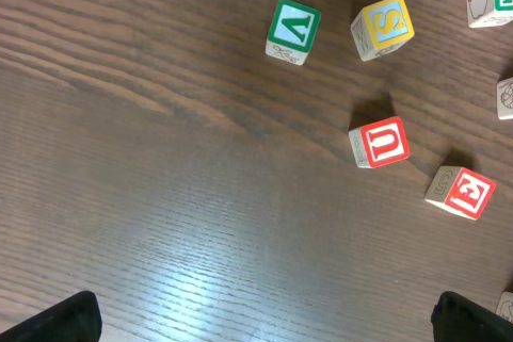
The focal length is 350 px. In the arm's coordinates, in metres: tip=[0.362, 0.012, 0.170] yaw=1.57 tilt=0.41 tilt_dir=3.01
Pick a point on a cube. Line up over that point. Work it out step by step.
Cube: pixel (381, 25)
Going straight down, the gripper lands at: (250, 220)
Gap right in the image ≈ 0.087 m
Gap up in the image ≈ 0.139 m
Image right, in the arm's axes = (cos(yaw), sin(yaw)) = (cos(1.57), sin(1.57)) = (0.001, 1.000)
Image up, in the arm's axes = (-sin(yaw), cos(yaw)) = (-1.000, 0.001)
Move = gap right * image right + gap up * image up = 0.087 * (0.001, 1.000) + 0.139 * (-1.000, 0.001) = (-0.139, 0.087) m
New position = tip + move = (0.362, 0.012) + (-0.139, 0.087) = (0.223, 0.099) m
Length of the move = sqrt((-0.139)^2 + 0.087^2) = 0.164 m
Lined up already (within 0.02 m)? 0.164 >= 0.02, so no
